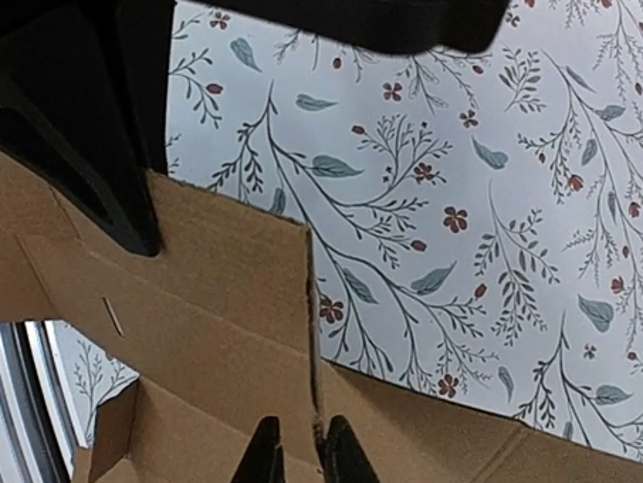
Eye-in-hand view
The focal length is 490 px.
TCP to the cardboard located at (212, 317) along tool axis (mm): 49
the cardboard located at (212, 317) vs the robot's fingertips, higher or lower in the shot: higher
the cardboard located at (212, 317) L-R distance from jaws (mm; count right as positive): -27
